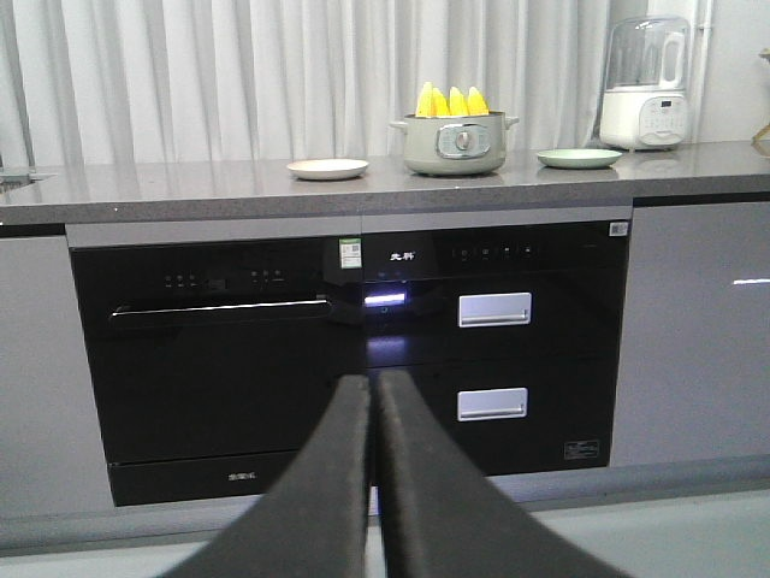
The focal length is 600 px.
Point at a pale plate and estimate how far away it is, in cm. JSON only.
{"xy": [335, 171], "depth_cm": 134.3}
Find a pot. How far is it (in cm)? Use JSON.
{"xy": [442, 145], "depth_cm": 131.3}
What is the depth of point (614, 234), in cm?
130.5
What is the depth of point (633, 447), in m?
1.478
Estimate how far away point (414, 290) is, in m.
1.304
